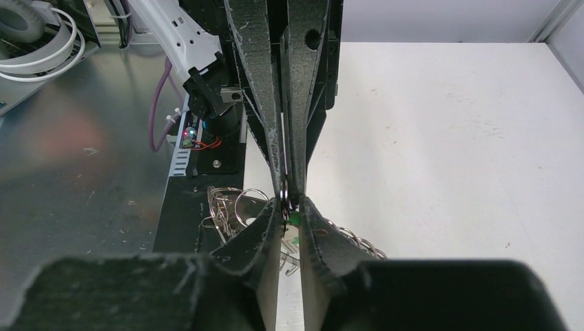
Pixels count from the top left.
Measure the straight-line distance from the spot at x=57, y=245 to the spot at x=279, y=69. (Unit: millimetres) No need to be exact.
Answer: 471 millimeters
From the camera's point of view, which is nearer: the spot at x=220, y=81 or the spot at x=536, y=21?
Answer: the spot at x=220, y=81
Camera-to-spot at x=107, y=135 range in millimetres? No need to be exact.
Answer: 543 millimeters
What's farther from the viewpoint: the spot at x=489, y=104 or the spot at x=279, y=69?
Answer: the spot at x=489, y=104
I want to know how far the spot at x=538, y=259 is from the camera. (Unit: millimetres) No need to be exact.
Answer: 437 millimeters
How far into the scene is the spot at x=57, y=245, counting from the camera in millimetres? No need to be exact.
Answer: 437 millimeters
